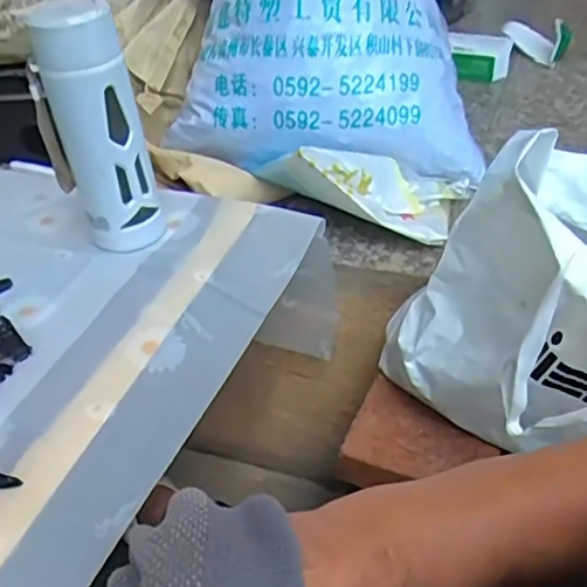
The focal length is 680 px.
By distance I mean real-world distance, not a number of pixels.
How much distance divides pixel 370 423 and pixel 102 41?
41.1 cm

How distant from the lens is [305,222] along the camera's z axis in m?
0.686

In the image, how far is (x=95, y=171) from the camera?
2.016 feet

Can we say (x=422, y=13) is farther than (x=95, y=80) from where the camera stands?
Yes

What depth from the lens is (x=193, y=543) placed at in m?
0.247

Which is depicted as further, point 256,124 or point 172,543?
point 256,124

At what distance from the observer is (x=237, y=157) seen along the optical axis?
0.908 meters

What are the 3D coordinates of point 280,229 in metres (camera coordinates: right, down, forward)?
(-0.013, -0.062, 0.679)

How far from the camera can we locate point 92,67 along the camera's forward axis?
55.4 cm

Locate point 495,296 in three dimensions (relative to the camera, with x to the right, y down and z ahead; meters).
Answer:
(0.166, 0.003, 0.556)

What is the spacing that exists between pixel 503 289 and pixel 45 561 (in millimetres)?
390

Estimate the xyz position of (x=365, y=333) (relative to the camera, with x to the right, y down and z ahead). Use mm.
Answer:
(89, 50, 836)

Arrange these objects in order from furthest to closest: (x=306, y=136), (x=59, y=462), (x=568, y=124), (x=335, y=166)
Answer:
(x=568, y=124) > (x=306, y=136) > (x=335, y=166) > (x=59, y=462)

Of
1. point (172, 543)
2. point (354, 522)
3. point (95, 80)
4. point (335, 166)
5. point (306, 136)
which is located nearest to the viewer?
point (172, 543)

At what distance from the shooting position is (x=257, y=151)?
889 mm

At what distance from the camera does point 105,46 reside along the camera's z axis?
55.6 cm

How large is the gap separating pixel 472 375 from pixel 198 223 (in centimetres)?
30.3

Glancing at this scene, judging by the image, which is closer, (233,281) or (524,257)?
(524,257)

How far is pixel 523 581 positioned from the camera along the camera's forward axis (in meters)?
0.283

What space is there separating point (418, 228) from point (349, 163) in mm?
109

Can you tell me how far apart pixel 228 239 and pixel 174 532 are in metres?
0.427

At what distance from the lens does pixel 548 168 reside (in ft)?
1.938

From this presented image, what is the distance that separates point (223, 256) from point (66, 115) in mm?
176
